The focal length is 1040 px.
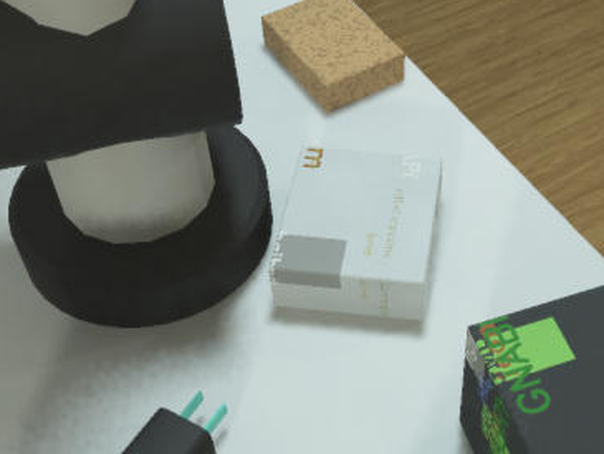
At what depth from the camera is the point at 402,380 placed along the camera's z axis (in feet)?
1.56

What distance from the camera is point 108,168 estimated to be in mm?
458

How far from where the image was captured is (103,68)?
16.03 inches

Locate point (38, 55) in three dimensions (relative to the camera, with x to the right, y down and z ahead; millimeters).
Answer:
(-96, -64, 403)

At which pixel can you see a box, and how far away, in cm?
(333, 48), 59.8 cm

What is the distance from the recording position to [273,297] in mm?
503

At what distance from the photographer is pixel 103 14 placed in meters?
0.40

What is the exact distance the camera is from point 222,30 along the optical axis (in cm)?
40.9

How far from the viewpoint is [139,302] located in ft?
1.60

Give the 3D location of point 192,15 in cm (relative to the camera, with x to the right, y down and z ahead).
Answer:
(-4.1, -8.1, 40.7)

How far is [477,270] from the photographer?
1.684ft
